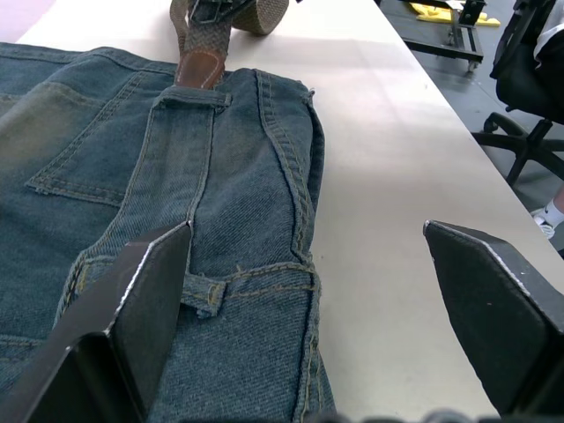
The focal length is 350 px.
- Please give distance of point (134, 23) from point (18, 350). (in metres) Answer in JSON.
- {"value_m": 0.353}
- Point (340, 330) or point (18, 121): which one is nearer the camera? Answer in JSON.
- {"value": "point (340, 330)"}
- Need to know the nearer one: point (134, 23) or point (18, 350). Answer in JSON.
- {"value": "point (18, 350)"}
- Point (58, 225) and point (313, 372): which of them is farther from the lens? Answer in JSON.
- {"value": "point (58, 225)"}
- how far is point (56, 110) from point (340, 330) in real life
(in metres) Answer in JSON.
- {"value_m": 0.230}
